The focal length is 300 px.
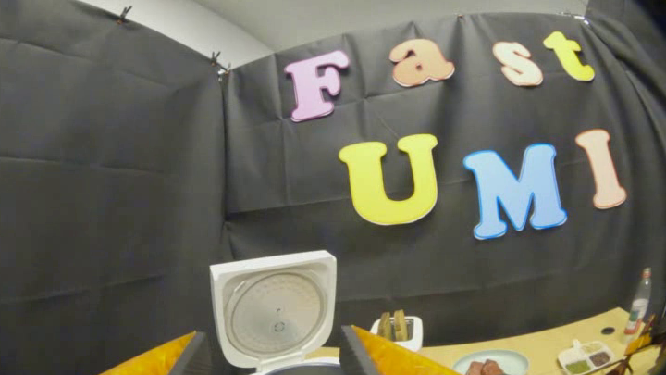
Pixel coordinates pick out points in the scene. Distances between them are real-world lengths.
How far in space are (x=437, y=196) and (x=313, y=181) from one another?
474 millimetres

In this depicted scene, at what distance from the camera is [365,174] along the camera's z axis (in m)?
1.071

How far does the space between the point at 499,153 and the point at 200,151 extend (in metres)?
1.212

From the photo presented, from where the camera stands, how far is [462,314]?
853mm

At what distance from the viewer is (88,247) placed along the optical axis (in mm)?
626

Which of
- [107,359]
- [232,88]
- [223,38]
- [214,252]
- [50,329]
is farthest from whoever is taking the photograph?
[223,38]

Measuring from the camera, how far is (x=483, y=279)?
857mm

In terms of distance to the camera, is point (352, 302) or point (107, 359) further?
point (352, 302)

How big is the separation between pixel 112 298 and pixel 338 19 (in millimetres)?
3385

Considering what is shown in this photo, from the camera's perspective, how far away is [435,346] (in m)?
0.820

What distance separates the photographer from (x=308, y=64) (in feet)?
4.226

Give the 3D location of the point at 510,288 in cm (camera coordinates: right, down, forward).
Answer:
(61.4, 35.6, 80.8)

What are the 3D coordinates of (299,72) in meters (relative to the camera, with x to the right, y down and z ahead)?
(-0.136, -0.617, 1.300)

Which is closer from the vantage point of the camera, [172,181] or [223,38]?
[172,181]

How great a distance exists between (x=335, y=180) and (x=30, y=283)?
1.085m

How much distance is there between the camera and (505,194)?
0.885 m

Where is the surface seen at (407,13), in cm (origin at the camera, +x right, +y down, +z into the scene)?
(90.1, -206.2, 256.4)

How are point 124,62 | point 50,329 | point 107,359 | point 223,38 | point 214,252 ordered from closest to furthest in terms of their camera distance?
point 50,329 → point 107,359 → point 124,62 → point 214,252 → point 223,38

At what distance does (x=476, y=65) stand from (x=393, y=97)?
39.8cm

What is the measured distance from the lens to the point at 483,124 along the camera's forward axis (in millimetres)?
955

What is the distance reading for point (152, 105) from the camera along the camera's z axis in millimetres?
979

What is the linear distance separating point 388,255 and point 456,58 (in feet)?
2.981

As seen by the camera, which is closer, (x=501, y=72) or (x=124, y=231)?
(x=124, y=231)
